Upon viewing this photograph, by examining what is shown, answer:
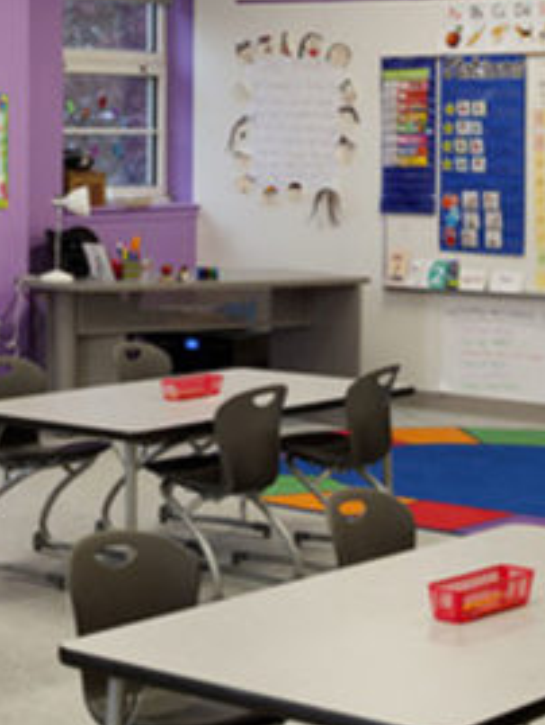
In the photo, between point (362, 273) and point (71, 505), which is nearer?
point (71, 505)

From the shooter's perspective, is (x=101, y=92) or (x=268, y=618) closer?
(x=268, y=618)

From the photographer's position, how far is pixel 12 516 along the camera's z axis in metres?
7.83

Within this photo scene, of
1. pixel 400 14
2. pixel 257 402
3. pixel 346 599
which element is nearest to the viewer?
pixel 346 599

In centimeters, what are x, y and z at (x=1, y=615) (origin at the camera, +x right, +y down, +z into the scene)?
(-86, 80, 632)

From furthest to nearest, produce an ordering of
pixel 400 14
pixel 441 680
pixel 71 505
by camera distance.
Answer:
1. pixel 400 14
2. pixel 71 505
3. pixel 441 680

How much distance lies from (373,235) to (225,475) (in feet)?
15.7

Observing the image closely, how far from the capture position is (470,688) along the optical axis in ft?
10.8

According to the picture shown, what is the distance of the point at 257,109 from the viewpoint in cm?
1142

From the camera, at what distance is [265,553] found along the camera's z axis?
23.5 feet

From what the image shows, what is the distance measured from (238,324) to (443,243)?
117 centimetres

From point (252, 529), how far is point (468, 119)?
3.57 m

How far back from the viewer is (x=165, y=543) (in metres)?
4.06

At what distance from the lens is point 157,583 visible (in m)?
4.00

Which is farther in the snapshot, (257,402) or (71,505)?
(71,505)

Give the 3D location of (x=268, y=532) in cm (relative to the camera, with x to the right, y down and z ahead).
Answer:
(-2, 64, 758)

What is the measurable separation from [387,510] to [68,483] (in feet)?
11.2

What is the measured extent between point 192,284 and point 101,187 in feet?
3.39

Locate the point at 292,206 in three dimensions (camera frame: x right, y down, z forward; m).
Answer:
(0.11, -0.88, 11.33)

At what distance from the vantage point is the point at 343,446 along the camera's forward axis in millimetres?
7074

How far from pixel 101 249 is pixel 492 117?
213 cm

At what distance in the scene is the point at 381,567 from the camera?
4.24 m

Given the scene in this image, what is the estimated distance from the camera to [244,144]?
11512 millimetres
